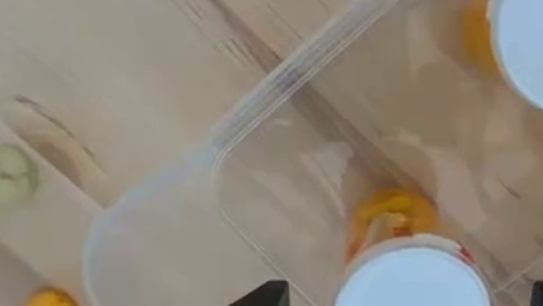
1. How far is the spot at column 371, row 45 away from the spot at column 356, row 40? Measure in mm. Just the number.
6
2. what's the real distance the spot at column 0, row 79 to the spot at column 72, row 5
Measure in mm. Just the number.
40
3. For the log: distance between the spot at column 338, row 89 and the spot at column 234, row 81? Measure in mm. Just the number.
38
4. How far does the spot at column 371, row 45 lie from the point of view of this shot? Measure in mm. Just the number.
199
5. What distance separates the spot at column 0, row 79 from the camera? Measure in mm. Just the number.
222
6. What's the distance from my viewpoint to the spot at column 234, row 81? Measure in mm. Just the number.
210
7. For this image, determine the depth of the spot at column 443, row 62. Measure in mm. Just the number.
196
